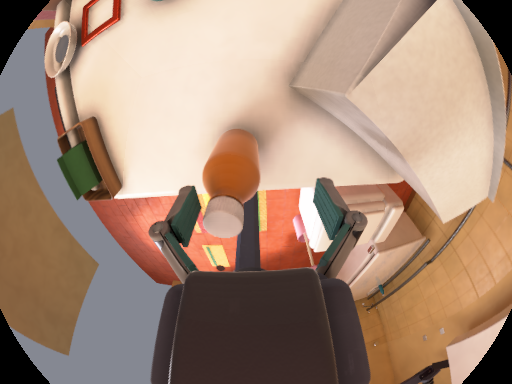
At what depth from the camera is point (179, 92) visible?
0.610ft

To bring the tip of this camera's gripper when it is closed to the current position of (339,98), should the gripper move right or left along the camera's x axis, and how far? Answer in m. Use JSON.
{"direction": "right", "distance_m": 0.048}

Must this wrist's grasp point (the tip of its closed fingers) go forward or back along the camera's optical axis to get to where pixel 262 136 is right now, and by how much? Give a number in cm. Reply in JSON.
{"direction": "forward", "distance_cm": 9.4}

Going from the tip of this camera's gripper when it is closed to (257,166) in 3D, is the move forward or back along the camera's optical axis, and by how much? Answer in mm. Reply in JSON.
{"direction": "forward", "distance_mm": 28}

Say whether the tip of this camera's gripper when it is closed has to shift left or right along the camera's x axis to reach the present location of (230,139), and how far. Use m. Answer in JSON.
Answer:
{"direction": "left", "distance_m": 0.028}

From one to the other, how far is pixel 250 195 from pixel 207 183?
1.64 inches

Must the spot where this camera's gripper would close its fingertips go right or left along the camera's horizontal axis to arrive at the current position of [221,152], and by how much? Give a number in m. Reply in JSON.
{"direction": "left", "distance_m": 0.032}

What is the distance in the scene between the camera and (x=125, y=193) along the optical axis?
0.285 metres

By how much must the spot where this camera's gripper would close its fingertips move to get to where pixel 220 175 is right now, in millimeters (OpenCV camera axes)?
(-30, -15, 5)

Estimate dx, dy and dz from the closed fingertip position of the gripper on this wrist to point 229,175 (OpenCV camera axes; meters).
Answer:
(-0.022, -0.015, 0.004)

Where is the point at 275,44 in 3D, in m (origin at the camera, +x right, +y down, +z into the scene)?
(0.024, -0.183, 0.153)

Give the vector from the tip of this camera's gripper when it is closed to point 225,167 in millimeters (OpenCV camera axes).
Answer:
(-26, -22, 7)

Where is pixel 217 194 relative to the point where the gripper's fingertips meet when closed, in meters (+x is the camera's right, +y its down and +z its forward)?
(-0.029, 0.001, -0.011)

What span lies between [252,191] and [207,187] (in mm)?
42

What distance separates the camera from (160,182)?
0.272 metres

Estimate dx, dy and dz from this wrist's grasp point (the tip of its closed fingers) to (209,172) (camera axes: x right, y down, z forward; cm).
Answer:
(-4.2, -1.9, 1.2)

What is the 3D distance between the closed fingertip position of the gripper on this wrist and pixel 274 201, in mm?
1284

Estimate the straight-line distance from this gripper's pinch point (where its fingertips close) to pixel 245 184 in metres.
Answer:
0.016

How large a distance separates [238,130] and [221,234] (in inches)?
5.59

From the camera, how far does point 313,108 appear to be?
0.205 meters
